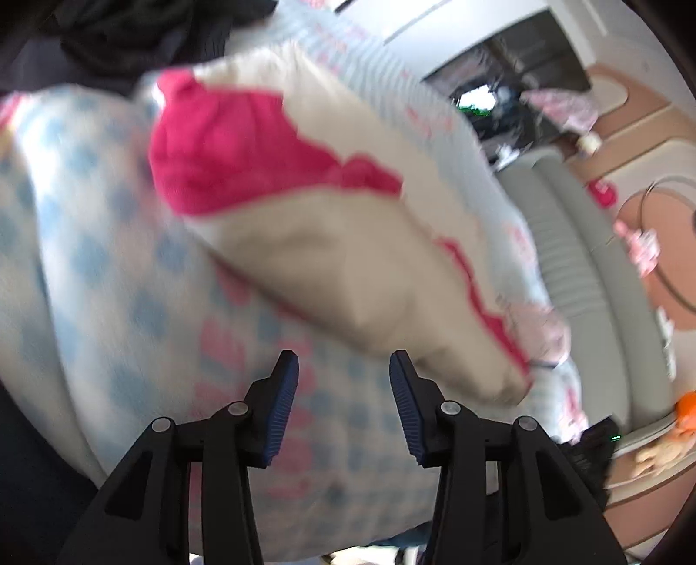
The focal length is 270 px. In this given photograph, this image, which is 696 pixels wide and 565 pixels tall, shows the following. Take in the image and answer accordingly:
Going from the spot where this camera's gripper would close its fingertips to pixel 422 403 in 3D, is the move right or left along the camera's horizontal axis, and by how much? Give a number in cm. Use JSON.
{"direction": "right", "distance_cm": 2.7}

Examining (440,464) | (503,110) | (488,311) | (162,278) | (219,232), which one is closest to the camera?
(440,464)

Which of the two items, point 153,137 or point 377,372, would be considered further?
point 377,372

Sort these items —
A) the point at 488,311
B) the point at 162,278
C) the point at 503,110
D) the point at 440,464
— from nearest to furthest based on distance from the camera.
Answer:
the point at 440,464, the point at 162,278, the point at 488,311, the point at 503,110

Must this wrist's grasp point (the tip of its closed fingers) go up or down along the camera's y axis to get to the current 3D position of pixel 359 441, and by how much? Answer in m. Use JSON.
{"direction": "down", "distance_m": 0.052}

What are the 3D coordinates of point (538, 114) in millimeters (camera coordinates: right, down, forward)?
(1730, -1518, 1501)

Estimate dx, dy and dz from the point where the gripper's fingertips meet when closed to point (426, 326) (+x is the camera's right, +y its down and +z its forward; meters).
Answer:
(0.061, -0.008, 0.053)

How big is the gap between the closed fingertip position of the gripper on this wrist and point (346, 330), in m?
0.020

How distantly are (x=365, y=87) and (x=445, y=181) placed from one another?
0.919 ft

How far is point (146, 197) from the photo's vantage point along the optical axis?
0.092 m

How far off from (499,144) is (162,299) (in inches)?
69.38

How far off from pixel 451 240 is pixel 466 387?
23.7 cm

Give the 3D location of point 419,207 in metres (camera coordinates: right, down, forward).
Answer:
(0.106, -0.109, 0.344)

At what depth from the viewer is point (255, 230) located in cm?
11.5

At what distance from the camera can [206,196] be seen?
10.4 centimetres

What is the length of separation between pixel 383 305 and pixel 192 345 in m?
0.108

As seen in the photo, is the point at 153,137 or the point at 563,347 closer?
the point at 153,137

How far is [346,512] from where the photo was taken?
0.112m

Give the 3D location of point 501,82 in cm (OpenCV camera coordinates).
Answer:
(128.4, -165.1, 138.8)

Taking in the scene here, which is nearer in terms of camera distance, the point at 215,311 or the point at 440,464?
the point at 440,464

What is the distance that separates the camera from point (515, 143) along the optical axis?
5.908 feet

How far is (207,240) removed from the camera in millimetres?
109

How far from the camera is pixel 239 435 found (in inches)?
2.49

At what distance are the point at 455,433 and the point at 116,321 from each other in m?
0.114

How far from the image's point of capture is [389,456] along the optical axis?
0.147 m

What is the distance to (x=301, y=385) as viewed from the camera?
0.122 m

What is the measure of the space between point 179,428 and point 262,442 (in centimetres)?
2.8
